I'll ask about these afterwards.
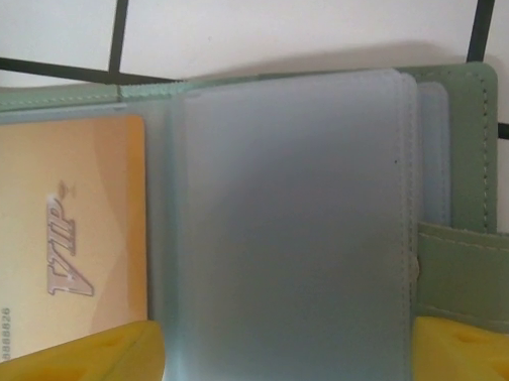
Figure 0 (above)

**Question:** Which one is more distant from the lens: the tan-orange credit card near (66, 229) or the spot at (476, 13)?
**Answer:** The tan-orange credit card near (66, 229) is the farther one.

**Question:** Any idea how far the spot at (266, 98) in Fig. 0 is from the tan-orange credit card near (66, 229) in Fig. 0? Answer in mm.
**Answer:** It's about 70 mm.

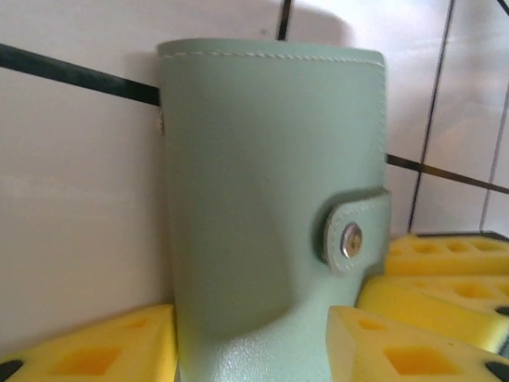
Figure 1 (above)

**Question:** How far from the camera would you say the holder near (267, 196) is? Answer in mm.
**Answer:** Roughly 86 mm.

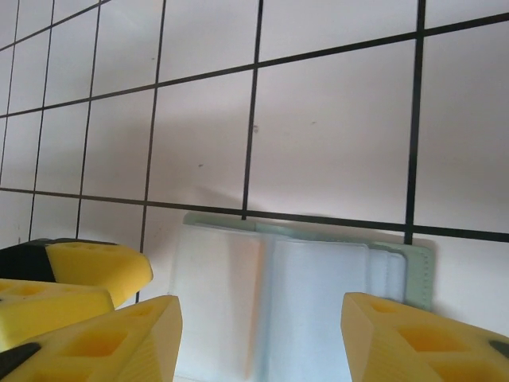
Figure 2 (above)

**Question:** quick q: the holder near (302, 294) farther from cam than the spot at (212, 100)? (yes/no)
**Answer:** No

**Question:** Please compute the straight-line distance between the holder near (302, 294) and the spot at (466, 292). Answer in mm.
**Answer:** It comes to 82 mm.

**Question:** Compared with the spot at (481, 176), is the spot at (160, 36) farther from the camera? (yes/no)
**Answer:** Yes

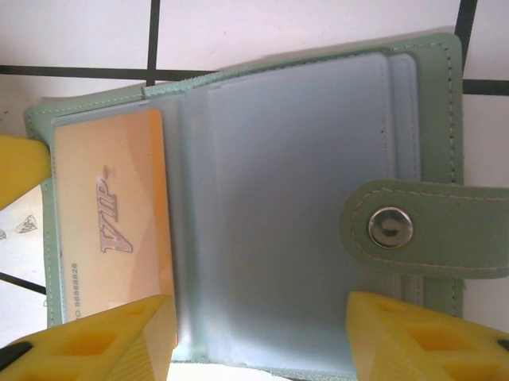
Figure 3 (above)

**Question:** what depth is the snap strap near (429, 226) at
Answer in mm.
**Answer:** 71 mm from the camera.

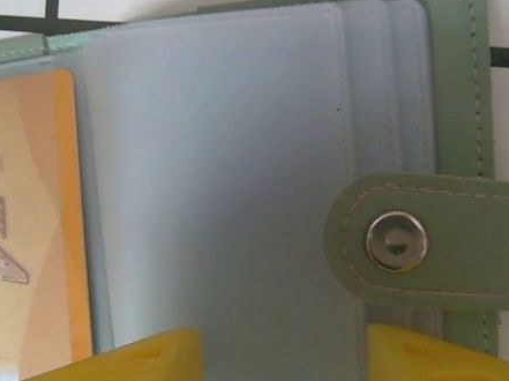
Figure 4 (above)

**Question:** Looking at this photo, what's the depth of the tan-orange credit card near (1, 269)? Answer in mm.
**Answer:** About 117 mm.

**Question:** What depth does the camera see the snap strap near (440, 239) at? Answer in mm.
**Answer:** It's 72 mm away.

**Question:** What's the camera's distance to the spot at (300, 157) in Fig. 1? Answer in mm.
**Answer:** Approximately 90 mm.

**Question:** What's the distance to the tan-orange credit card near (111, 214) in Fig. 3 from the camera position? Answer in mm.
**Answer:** About 118 mm from the camera.

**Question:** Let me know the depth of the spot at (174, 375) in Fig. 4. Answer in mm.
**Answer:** Roughly 74 mm from the viewpoint.

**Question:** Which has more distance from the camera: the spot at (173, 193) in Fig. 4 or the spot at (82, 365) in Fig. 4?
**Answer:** The spot at (173, 193) in Fig. 4 is more distant.

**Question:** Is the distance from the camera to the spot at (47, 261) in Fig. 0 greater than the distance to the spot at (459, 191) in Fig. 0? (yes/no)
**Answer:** Yes

